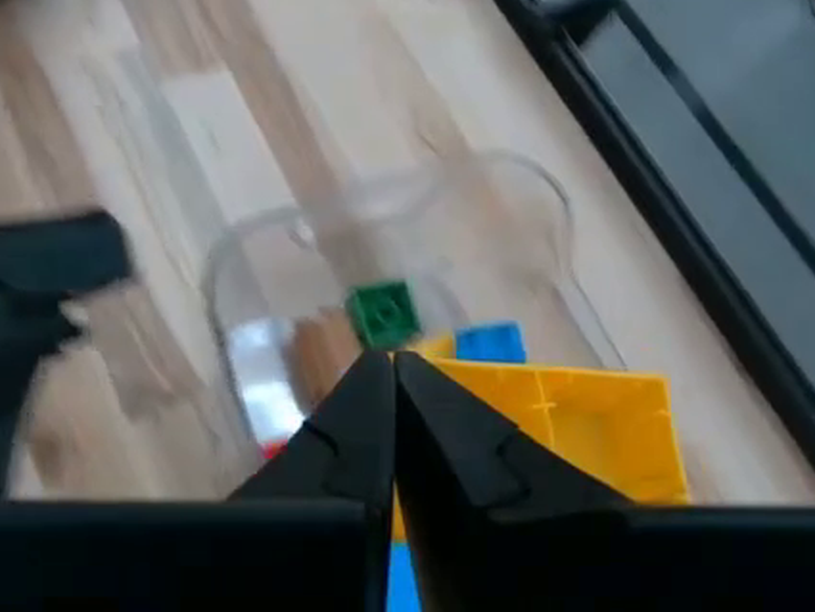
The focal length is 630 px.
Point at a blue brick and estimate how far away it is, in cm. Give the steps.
Location: (488, 344)
Opposite edges: (455, 343), (522, 343)
Span in the image = 522 - 455 = 67 px
Real span ~ 3.2 cm
Distance = focal length * real span / span in the image = 630 * 3.2 / 67 = 30.1 cm
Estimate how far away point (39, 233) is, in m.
0.145
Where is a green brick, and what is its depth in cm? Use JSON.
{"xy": [382, 311], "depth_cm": 32.5}
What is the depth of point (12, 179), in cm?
33.1
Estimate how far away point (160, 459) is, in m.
0.296
